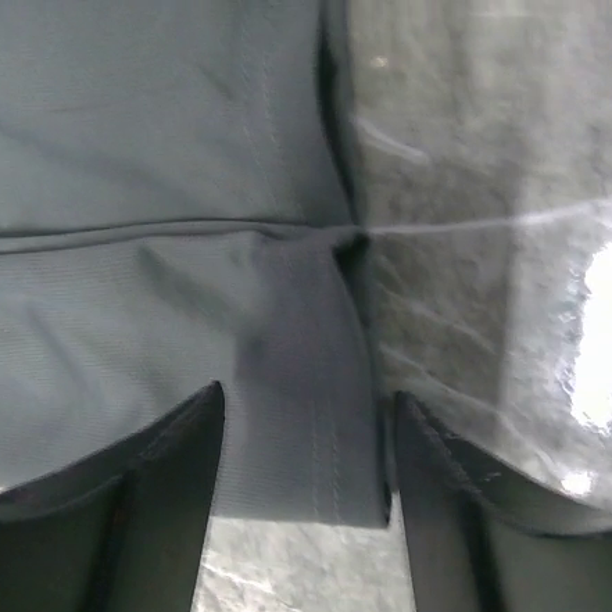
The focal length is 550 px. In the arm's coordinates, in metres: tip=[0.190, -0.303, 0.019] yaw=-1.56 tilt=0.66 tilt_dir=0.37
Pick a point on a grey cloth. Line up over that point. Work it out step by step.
Grey cloth: at (114, 183)
Spot straight below the gripper: (313, 394)
Offset right in the image ≈ -0.060 m
Offset up in the image ≈ 0.057 m
Image right, in the arm's axes = (cos(yaw), sin(yaw)) = (cos(-1.56), sin(-1.56)) = (0.011, -1.000)
Image up, in the arm's axes = (-sin(yaw), cos(yaw)) = (1.000, 0.011)
Move = offset right × image right + offset up × image up = -0.060 × (0.011, -1.000) + 0.057 × (1.000, 0.011) = (0.056, 0.061) m
Target = tip + move = (0.190, -0.303) + (0.056, 0.061) = (0.246, -0.242) m
Length of the move = √(0.056² + 0.061²) = 0.083 m
Lined up before the move (within 0.02 m)? 0.083 ≥ 0.02, so no
